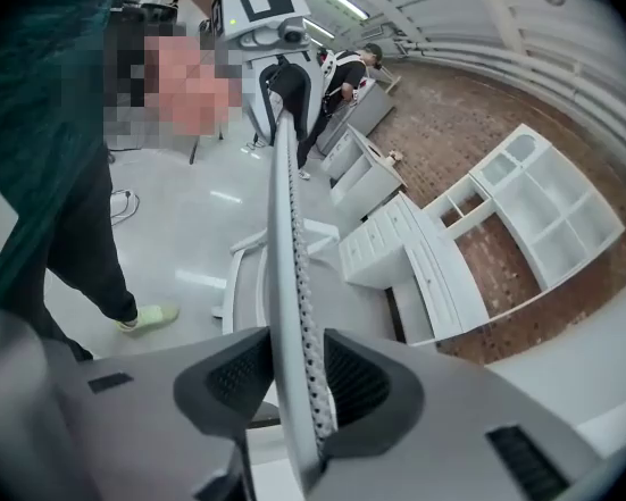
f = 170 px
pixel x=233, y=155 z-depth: 1428mm
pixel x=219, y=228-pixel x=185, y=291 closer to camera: pixel x=185, y=291
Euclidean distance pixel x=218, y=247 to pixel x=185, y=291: 321mm
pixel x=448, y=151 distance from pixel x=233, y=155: 2247mm
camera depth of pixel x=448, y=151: 1417mm
